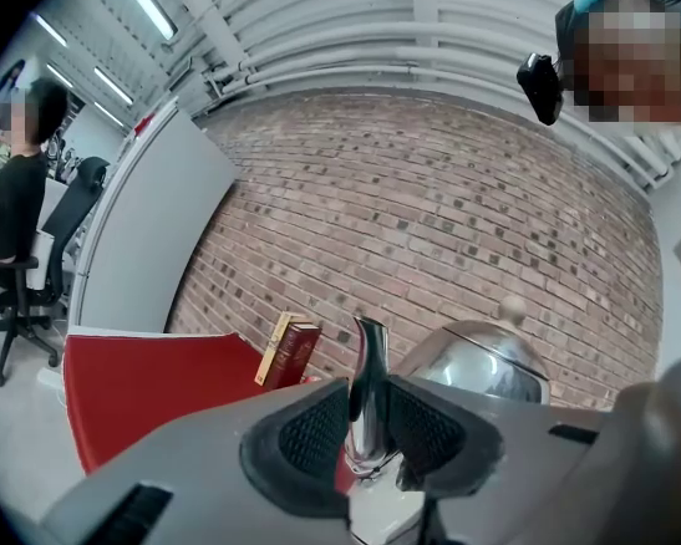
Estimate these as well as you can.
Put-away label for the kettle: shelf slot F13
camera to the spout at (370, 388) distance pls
Its depth is about 90 millimeters.
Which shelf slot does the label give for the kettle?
Shelf slot F13
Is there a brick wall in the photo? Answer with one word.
Yes
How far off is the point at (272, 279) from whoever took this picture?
The point at (272, 279) sits about 779 millimeters away.
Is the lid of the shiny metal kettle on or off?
The lid is on the kettle.
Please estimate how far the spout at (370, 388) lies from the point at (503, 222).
The distance is about 808 millimeters.
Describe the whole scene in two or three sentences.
A gripper with dark, textured fingers is at the spout of a shiny metal kettle, with a couple of books and a red surface nearby. Behind them is a brick wall under a white ceiling with pipes and strip lights. A person in dark clothing is at the left near an office chair, and part of another person shows at the top right.
